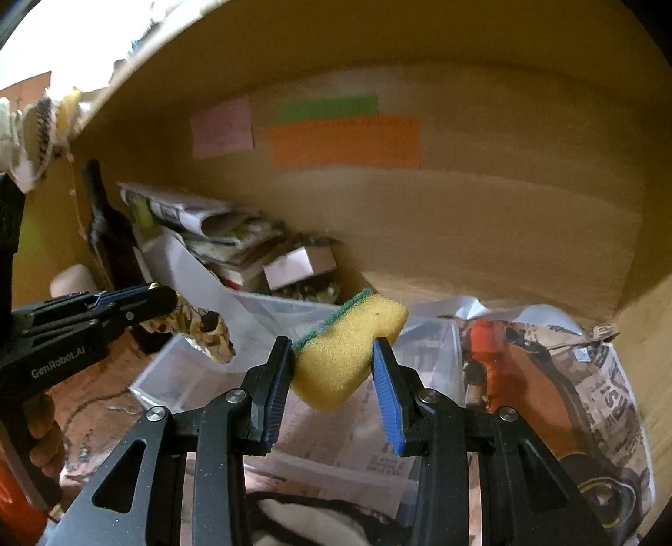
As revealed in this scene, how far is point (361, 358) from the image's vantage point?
0.116 metres

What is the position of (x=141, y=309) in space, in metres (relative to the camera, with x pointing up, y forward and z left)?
(-0.022, 0.132, 0.119)

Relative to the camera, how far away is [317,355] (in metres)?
0.117

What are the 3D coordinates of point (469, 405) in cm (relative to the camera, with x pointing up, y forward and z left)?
(-13.2, 22.3, -13.5)

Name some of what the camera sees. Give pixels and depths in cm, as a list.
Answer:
- cloth (202,329): 18.4 cm

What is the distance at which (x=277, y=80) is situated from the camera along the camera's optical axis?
28.7 centimetres

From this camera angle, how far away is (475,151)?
0.242 m

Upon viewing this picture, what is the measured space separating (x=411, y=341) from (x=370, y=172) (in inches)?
8.29

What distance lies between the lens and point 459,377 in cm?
17.9

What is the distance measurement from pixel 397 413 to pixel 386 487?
158 mm

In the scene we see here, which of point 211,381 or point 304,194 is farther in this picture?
point 304,194

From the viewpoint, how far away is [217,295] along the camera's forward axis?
328 millimetres

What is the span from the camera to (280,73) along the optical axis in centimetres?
26.2

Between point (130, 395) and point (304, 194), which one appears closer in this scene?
point (130, 395)

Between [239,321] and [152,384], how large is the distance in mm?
160

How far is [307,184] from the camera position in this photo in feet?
1.151

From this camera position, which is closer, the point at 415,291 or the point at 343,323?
the point at 343,323

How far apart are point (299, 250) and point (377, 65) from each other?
24.4 centimetres
